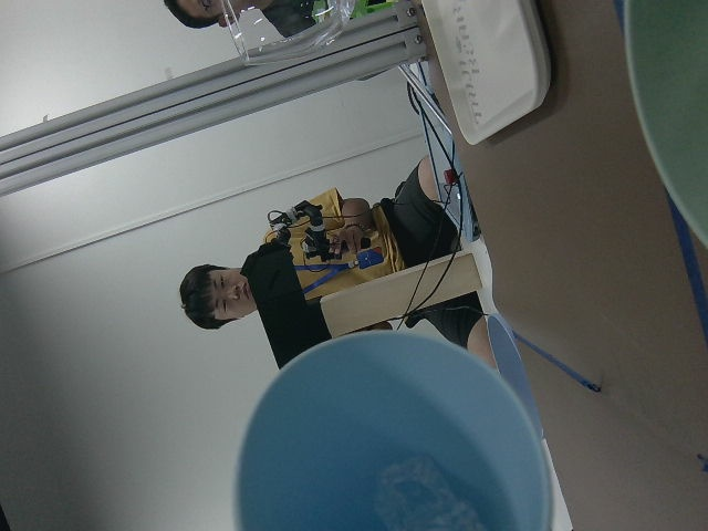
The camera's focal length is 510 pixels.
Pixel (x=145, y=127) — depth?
The distance between the lens and pixel (x=145, y=127) is 61.4 centimeters.
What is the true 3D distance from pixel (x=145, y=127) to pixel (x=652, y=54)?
Measured in 3D, the distance from pixel (x=145, y=127) to pixel (x=652, y=54) is 58.1 centimeters.
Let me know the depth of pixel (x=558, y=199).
From where the picture was taken, pixel (x=558, y=199) is about 38.7 centimeters away.
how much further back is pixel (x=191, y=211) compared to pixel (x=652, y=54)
Along the optical axis, pixel (x=191, y=211) is offset behind pixel (x=652, y=54) by 229.4 centimeters.
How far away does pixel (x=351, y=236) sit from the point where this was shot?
From the lens, pixel (x=351, y=236) is about 148.1 centimeters away.
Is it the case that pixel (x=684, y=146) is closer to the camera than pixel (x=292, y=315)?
yep
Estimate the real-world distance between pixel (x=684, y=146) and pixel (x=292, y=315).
Taking depth into account, pixel (x=684, y=146) and pixel (x=292, y=315) are 112.9 centimeters apart.
